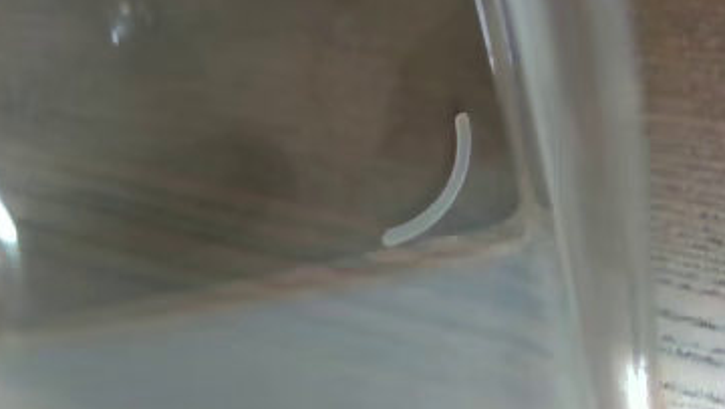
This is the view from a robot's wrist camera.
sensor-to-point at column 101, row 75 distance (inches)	7
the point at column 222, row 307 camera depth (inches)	8
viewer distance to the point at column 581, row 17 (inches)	6
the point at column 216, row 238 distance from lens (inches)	7
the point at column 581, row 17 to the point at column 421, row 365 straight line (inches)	4
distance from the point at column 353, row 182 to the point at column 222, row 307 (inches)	2
